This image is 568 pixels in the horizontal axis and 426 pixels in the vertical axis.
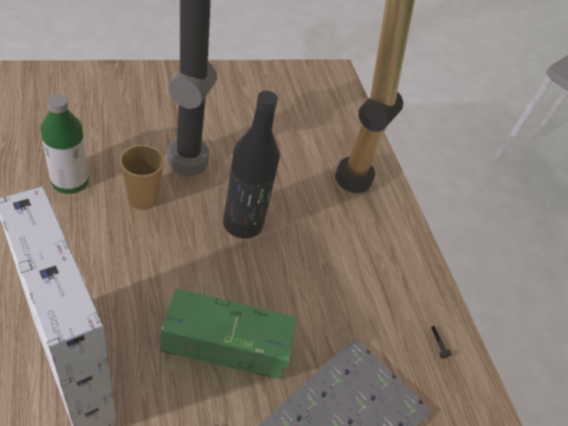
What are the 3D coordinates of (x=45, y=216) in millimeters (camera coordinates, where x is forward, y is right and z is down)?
(663, -272, 5)

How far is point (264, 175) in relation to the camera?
0.930 meters

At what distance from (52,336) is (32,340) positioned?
0.338 m

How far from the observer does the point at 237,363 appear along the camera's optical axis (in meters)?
0.883

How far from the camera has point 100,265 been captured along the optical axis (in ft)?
3.189

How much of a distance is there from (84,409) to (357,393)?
39.8 cm

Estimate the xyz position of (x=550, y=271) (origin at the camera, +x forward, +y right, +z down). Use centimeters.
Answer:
(211.2, 96.8, 21.1)

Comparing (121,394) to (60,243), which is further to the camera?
(121,394)

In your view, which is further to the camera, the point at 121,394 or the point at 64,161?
the point at 64,161

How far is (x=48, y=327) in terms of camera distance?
0.581 meters

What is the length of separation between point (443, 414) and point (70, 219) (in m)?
0.702

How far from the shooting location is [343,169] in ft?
3.822

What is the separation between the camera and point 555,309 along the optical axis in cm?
200.7

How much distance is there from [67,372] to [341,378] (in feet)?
1.417

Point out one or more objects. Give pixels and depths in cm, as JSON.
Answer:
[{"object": "bolt", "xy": [444, 351], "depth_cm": 96.3}, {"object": "box", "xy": [228, 334], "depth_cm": 85.8}, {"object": "bottle", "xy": [253, 172], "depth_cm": 92.1}]

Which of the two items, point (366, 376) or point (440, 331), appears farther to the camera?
point (440, 331)

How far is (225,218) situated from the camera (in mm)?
1047

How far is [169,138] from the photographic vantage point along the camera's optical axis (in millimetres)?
1184
